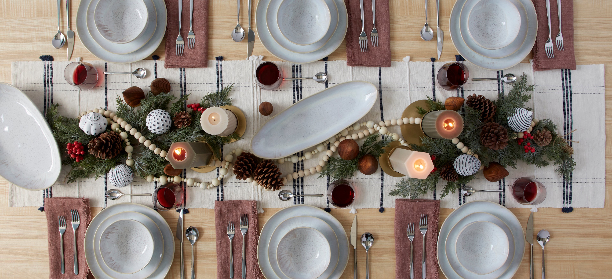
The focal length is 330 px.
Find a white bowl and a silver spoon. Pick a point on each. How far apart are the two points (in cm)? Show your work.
White bowl: at (126, 246), depth ≈ 102.6 cm
Silver spoon: at (504, 79), depth ≈ 104.1 cm
Difference across the image ≈ 127.8 cm
Depth difference = 104.1 - 102.6 = 1.5 cm
Total distance = sqrt(difference across the image^2 + depth difference^2) = sqrt(127.8^2 + 1.5^2) = 127.8 cm
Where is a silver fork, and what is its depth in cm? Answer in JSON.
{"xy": [61, 240], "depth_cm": 104.3}
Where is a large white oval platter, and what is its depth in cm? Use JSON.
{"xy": [313, 120], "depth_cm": 102.2}
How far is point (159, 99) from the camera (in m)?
1.008
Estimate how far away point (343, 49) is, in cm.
106.1
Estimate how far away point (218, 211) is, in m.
1.032
